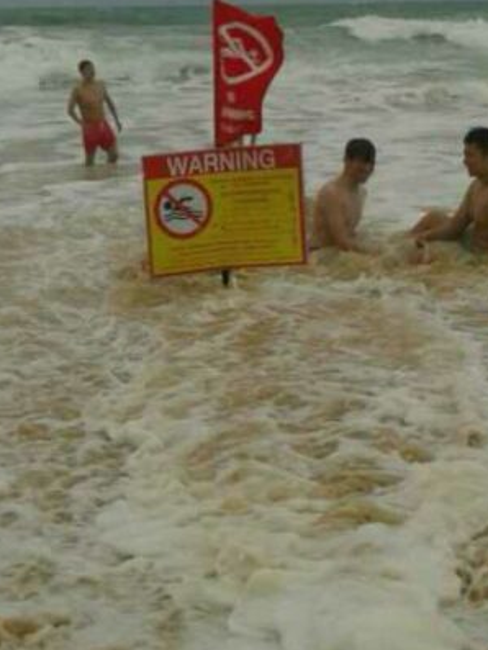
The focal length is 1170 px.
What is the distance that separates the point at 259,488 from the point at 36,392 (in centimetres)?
152

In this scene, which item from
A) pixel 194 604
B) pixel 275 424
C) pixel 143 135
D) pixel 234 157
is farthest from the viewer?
pixel 143 135

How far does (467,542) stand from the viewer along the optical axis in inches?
144

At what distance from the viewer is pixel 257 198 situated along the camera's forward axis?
6.30 metres

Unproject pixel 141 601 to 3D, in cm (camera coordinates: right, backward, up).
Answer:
(-29, -332, -76)

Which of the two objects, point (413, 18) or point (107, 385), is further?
point (413, 18)

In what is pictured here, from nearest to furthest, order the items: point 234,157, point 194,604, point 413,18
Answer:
point 194,604 < point 234,157 < point 413,18

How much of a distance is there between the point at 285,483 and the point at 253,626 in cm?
95

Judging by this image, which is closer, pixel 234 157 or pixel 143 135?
pixel 234 157

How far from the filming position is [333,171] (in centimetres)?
1185

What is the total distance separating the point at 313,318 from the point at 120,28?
38.9 meters

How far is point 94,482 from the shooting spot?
13.7ft

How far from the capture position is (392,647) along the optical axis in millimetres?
3021

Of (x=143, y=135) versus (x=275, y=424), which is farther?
(x=143, y=135)

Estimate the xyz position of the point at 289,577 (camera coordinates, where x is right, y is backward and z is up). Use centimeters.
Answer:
(12, -340, -70)

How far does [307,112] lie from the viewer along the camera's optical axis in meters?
18.3

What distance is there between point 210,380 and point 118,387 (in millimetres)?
412

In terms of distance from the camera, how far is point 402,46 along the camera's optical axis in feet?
121

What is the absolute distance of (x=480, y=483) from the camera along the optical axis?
4.07 metres

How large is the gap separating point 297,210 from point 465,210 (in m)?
1.93

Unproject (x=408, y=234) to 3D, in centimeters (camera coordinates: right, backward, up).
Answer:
(115, -826, 63)

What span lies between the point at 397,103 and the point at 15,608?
682 inches

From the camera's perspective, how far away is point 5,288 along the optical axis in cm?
720
